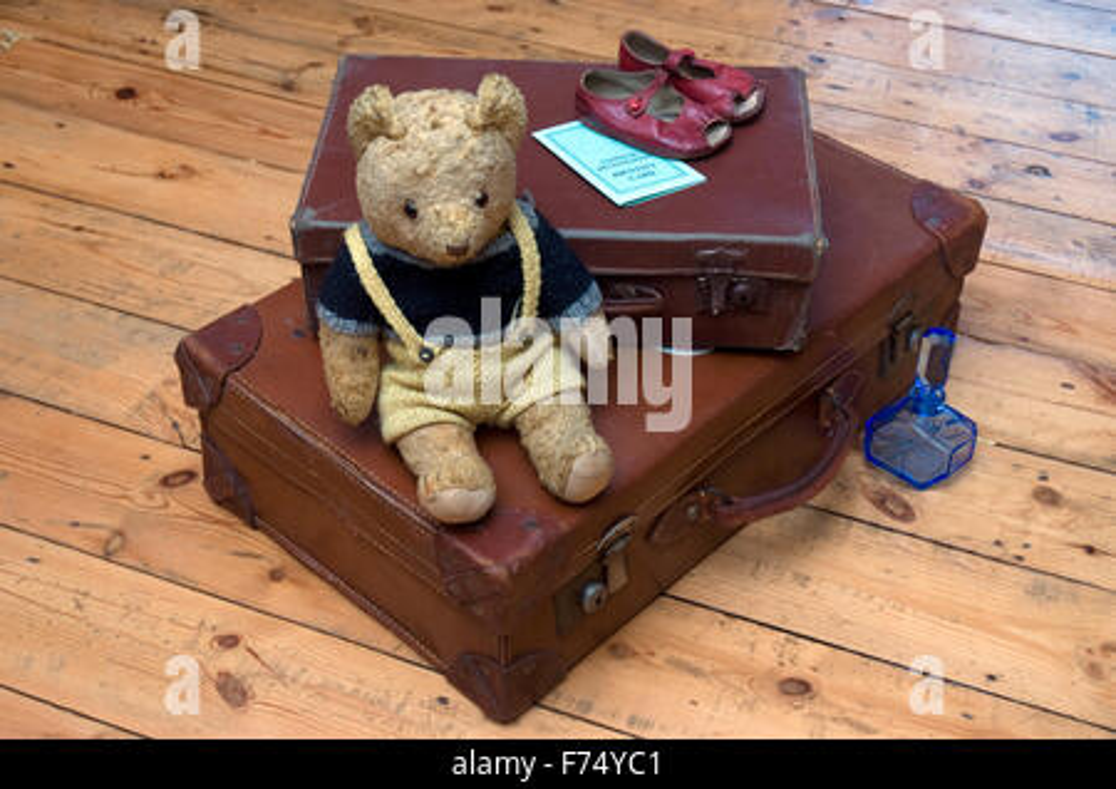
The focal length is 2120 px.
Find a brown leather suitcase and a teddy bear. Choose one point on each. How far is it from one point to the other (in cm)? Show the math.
Brown leather suitcase: pixel (653, 494), depth ≈ 169.2 cm
Teddy bear: pixel (462, 303), depth ≈ 162.5 cm
Difference in the image plane ≈ 21.1 cm
Depth difference = 169.2 - 162.5 = 6.7 cm
Straight-line distance = √(difference in the image plane² + depth difference²) = √(21.1² + 6.7²) = 22.1 cm
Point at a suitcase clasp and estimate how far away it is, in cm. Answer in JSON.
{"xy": [596, 576], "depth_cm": 169.3}
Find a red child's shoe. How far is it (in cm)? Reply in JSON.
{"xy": [648, 112], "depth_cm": 185.6}
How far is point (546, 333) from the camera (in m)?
1.667
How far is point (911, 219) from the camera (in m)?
1.914
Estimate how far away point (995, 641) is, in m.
1.755
